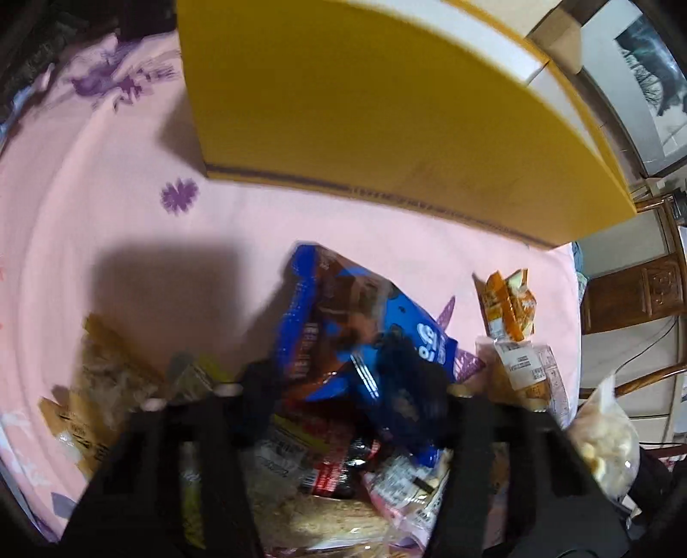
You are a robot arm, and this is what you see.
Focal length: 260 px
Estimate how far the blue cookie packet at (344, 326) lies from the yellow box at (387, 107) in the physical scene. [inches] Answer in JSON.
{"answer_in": 3.5}
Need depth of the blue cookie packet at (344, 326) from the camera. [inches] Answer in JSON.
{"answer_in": 3.9}
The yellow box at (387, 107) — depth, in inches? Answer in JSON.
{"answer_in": 3.6}
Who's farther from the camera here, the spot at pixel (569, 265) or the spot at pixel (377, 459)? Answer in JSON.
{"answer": "spot at pixel (569, 265)"}
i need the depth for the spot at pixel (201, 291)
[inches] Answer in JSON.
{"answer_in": 5.2}
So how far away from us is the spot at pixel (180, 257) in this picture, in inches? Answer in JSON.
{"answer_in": 5.2}
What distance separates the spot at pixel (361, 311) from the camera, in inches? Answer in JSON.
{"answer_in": 4.1}
